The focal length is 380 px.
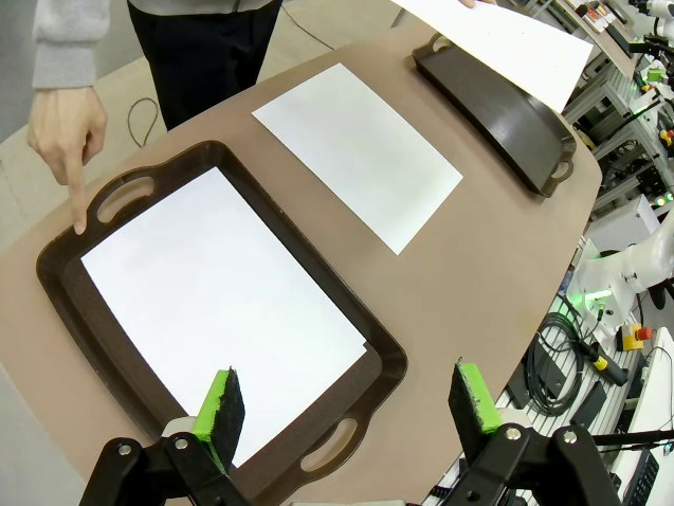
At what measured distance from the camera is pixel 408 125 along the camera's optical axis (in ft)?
2.04

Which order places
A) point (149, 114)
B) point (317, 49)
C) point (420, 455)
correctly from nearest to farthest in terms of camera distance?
point (420, 455), point (149, 114), point (317, 49)

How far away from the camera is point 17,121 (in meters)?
1.23

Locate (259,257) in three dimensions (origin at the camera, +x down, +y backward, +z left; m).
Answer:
(0.006, -0.460, 0.094)

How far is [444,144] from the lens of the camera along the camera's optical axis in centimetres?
63.6

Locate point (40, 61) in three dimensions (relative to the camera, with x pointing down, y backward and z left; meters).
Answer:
(-0.192, -0.264, 0.298)

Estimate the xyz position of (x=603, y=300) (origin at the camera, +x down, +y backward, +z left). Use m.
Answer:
(0.118, -0.782, -0.663)

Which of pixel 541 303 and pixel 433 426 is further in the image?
pixel 541 303

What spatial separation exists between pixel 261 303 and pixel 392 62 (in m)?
0.52

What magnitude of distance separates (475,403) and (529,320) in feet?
1.81

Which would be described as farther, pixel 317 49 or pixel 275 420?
pixel 317 49

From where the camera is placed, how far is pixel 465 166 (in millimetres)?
635

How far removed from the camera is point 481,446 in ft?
0.31

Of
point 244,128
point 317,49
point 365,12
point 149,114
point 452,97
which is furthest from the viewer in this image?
point 365,12

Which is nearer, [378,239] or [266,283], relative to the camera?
[266,283]

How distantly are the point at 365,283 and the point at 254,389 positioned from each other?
19.6cm

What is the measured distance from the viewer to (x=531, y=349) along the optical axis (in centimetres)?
70.4

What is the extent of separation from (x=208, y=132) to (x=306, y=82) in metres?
0.19

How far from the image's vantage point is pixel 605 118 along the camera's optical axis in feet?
6.90

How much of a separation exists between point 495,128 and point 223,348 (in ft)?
2.11

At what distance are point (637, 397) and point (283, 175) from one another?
44.54 inches

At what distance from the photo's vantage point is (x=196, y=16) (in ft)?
1.69

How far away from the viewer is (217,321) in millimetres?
417
